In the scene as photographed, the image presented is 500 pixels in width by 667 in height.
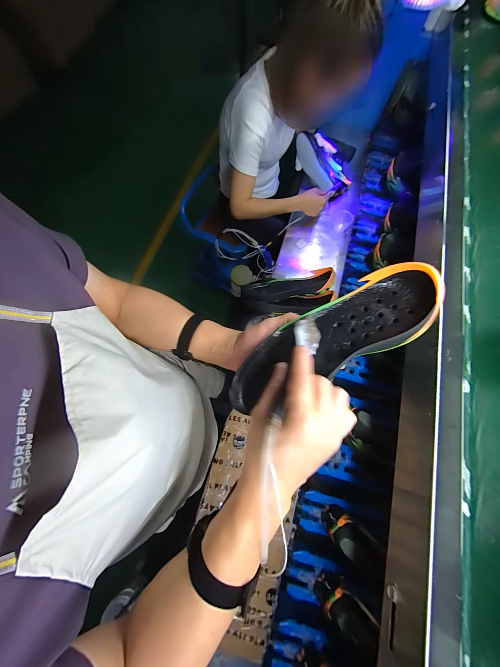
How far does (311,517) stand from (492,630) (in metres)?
0.433

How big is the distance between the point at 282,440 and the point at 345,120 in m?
1.525

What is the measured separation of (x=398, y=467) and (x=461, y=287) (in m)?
0.560

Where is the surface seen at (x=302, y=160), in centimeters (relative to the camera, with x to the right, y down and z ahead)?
(20.2, -67.1, 93.3)

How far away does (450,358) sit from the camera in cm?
36.2

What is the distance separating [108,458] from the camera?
7.33 inches

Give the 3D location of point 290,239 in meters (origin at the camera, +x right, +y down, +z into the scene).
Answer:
(0.159, -0.374, 0.955)

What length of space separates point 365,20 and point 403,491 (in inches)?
45.39

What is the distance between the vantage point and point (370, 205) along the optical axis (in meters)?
1.032

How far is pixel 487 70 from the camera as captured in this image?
0.679m

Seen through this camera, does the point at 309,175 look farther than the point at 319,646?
Yes

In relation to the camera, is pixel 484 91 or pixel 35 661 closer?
pixel 35 661

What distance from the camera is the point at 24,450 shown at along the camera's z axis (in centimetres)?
16.8

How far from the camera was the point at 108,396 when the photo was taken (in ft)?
0.676

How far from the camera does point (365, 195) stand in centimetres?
106.4

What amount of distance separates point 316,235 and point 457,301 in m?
0.624

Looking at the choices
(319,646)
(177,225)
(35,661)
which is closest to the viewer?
(35,661)

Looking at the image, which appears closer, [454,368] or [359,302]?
[359,302]

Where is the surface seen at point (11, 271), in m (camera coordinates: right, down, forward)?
(-0.202, -0.053, 0.205)

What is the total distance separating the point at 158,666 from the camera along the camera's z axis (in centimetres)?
20.9

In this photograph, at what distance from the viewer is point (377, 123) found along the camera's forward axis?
112.5cm

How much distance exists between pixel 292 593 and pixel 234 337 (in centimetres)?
72.7

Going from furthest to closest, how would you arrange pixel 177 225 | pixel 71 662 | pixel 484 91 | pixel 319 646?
pixel 177 225 → pixel 484 91 → pixel 319 646 → pixel 71 662
